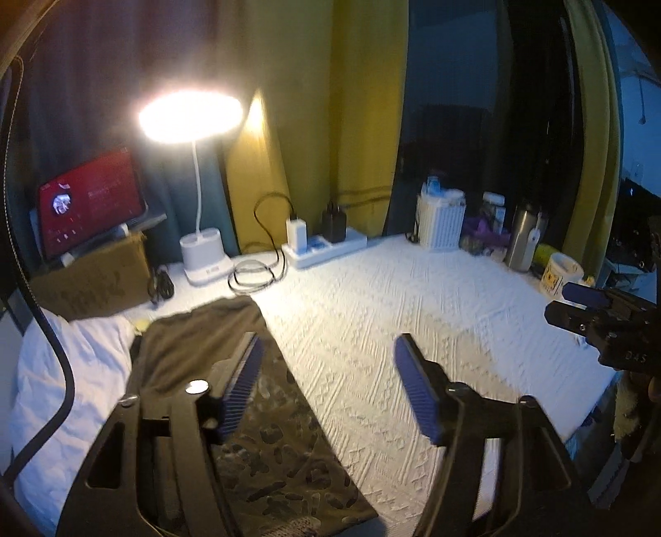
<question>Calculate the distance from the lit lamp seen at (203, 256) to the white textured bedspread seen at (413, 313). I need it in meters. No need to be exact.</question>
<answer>approx. 0.41 m</answer>
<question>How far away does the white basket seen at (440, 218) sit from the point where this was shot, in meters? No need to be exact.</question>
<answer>approx. 0.53 m</answer>
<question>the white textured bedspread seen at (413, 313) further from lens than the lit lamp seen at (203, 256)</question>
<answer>no</answer>
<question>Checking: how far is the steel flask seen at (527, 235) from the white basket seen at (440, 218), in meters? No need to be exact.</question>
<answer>approx. 0.21 m</answer>
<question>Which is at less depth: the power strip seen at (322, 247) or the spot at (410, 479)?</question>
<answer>the spot at (410, 479)</answer>
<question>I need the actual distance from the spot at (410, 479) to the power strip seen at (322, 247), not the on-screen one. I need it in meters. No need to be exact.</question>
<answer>approx. 0.45 m</answer>
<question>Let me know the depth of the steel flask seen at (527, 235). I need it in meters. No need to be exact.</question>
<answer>approx. 0.42 m</answer>
